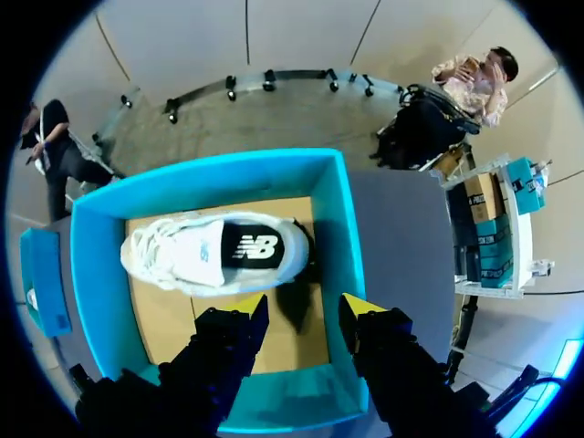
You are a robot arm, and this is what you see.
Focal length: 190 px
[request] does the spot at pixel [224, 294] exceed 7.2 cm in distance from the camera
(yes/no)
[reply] yes
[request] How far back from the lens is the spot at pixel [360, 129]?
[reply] approx. 127.7 cm
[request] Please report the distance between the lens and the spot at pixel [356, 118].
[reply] approx. 129.0 cm
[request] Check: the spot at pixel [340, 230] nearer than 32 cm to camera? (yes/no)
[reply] yes
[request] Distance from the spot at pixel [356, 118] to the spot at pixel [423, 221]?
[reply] approx. 126.3 cm
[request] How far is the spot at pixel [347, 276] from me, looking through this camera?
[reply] approx. 17.7 cm
